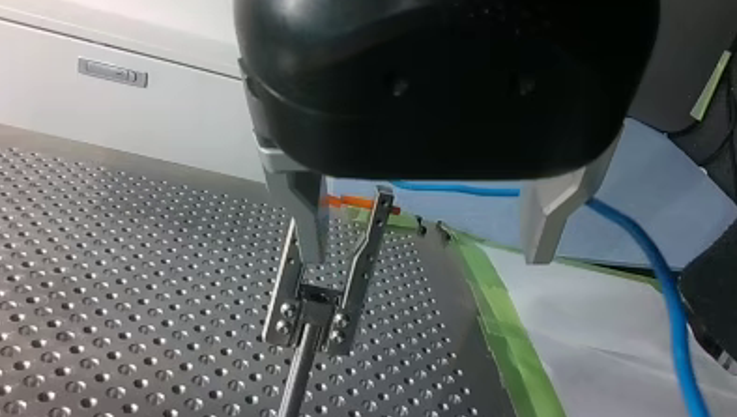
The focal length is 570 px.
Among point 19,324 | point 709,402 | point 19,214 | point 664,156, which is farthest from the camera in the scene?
point 664,156

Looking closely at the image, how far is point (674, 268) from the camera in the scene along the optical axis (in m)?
0.749

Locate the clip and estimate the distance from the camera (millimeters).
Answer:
(320,296), 202 millimeters

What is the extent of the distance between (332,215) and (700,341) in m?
0.459

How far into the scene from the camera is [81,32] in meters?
1.020

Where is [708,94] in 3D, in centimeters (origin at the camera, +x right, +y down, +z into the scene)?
(62.8, -21.1, 104.3)

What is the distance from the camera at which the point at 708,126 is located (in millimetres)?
1030

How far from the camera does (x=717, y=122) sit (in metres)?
1.008

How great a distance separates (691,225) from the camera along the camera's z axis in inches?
33.23

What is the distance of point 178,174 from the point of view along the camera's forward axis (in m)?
0.615

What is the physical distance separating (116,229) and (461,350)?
0.292 m

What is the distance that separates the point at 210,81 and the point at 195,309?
29.50 inches

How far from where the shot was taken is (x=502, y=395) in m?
0.391

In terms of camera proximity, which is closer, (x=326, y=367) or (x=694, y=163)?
(x=326, y=367)

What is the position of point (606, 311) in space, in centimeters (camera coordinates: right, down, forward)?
(25.4, 11.0, 59.9)

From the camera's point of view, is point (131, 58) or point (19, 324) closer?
point (19, 324)

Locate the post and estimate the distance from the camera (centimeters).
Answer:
(294,380), 20.9 centimeters

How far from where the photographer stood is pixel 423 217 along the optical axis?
73.0cm

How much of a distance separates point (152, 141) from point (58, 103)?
16.9cm
